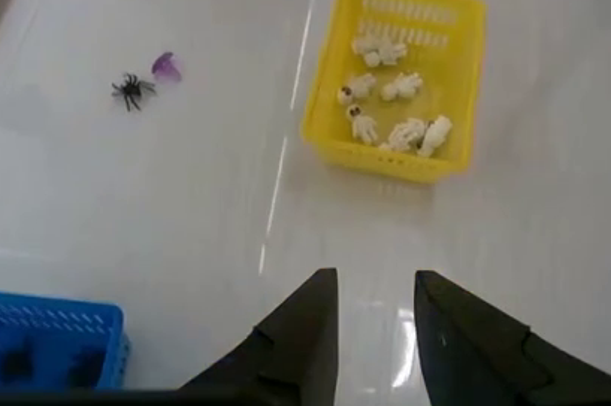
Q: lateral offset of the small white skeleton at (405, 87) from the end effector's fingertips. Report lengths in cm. 4.5 cm to the right.
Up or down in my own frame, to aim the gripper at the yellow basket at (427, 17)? Go up.
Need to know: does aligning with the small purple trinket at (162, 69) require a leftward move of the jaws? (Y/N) Y.
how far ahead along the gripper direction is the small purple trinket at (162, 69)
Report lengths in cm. 31.3 cm.
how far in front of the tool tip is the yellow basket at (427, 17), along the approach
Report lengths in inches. Roughly 12.4 in.
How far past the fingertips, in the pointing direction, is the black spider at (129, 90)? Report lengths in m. About 0.296 m along the axis.
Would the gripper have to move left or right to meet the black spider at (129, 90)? Should be left.
